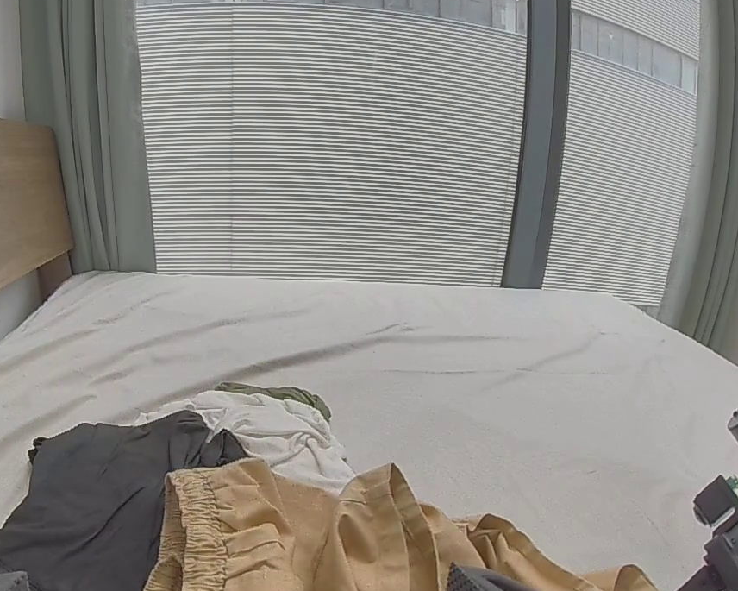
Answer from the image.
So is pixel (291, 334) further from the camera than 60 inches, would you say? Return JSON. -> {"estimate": false}
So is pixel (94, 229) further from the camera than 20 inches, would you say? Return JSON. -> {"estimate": true}
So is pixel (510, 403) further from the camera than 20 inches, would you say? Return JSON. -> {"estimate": true}
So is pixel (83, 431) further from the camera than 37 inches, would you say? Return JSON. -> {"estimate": false}
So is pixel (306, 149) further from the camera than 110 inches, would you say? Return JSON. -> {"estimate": false}
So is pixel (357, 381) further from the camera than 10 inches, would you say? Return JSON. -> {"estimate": true}
